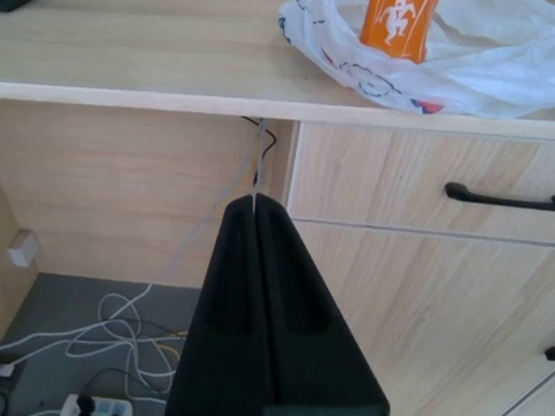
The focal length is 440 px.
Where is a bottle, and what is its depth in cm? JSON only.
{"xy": [387, 17], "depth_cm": 40.5}
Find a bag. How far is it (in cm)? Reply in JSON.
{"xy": [512, 65], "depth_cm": 34.4}
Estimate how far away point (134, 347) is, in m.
1.27
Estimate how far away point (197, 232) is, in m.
1.23
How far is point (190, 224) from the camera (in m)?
1.21
